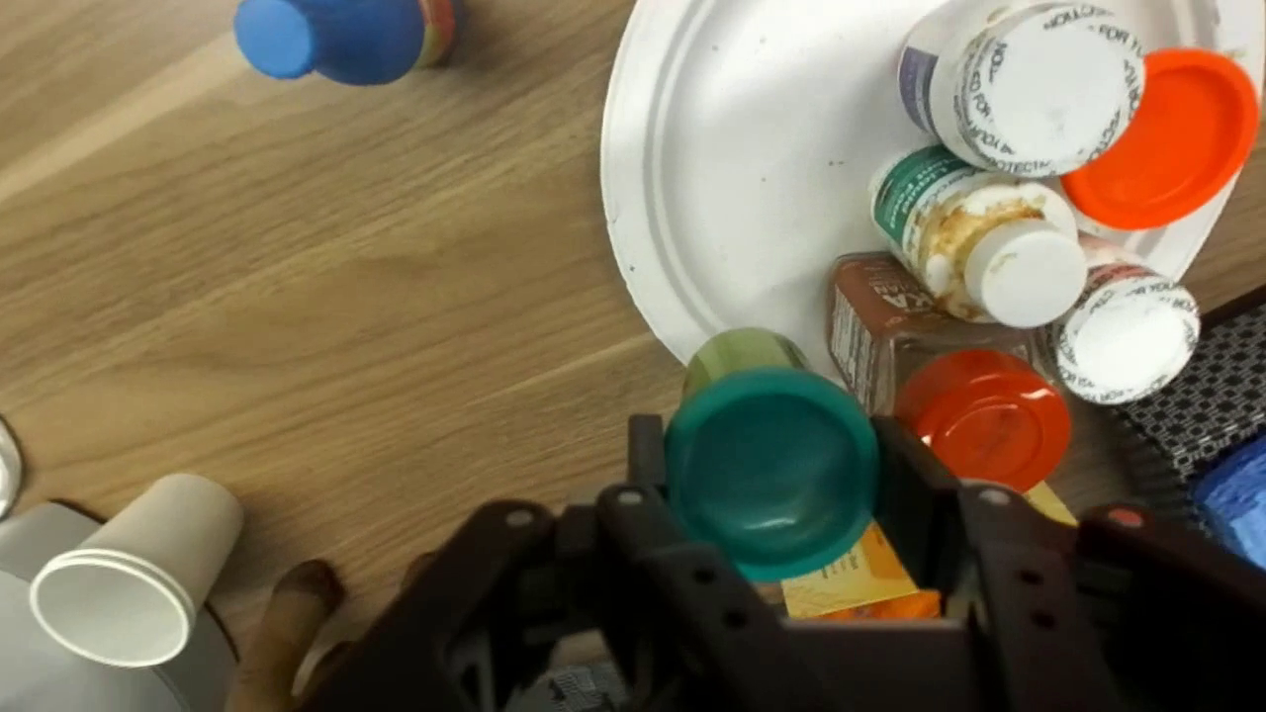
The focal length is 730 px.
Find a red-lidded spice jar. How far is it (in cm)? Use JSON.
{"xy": [964, 396], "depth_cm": 19.1}
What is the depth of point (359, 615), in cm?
38.6
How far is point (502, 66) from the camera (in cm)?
25.6
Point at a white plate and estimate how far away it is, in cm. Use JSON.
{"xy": [752, 119], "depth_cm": 26.1}
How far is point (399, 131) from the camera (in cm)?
26.7
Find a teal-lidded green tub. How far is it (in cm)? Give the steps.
Position in the image: (776, 514)
Opposite edges: (687, 394), (856, 540)
Apparent span = √((856 − 687)² + (540 − 394)²) = 223 px
True span ≈ 4.9 cm
Depth = focal length × true span ÷ apparent span = 730 × 4.9 ÷ 223 = 16.0 cm
